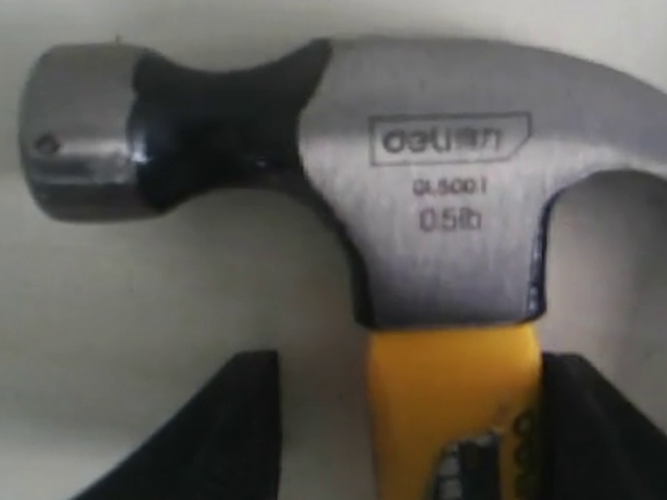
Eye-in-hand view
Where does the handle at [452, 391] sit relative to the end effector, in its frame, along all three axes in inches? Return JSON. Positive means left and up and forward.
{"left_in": -0.2, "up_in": 0.4, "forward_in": -0.3}
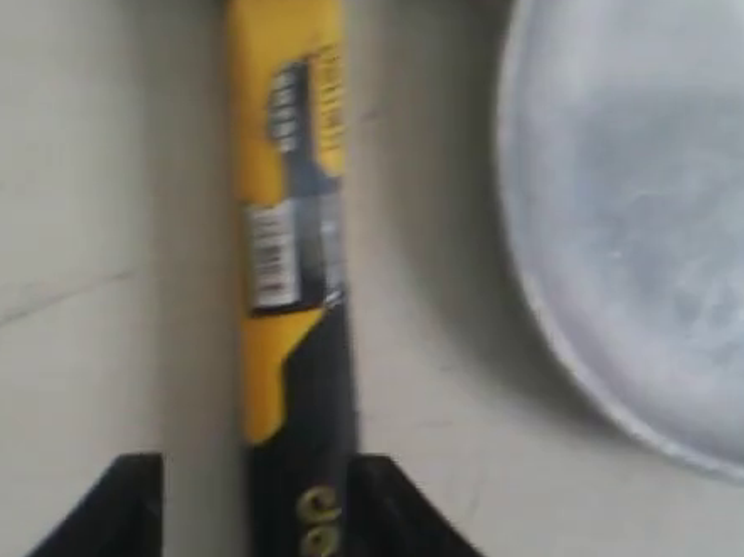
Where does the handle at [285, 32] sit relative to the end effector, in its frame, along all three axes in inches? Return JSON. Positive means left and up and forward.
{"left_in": -0.2, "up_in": 2.4, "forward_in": 3.6}
